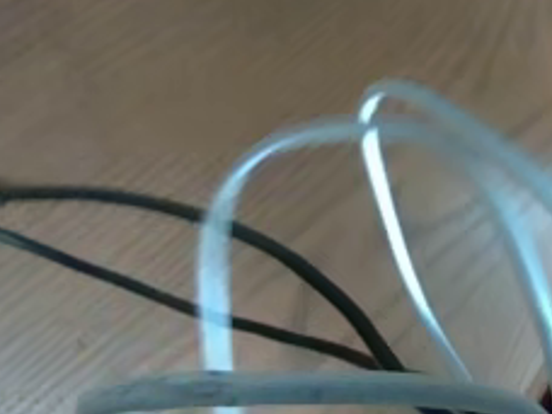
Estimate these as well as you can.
Question: I'd like the distance from the camera to the point at column 37, row 233.
Answer: From the lens, the point at column 37, row 233 is about 331 millimetres away.

Question: Relative to the camera, is the point at column 519, row 76 nearer than the point at column 93, row 388? True or false?
Answer: False.

Question: If you stretched a string from the point at column 204, row 6 straight to the point at column 519, row 76, how long would it be?
Answer: The actual distance between the point at column 204, row 6 and the point at column 519, row 76 is close to 253 millimetres.

Question: I need to know which of the point at column 357, row 131 and the point at column 545, row 71 is farther from the camera.
Answer: When the point at column 357, row 131 and the point at column 545, row 71 are compared by camera distance, the farther is the point at column 545, row 71.

Question: What is the distance between the camera and the point at column 216, row 245?
Answer: The camera is separated from the point at column 216, row 245 by 381 millimetres.

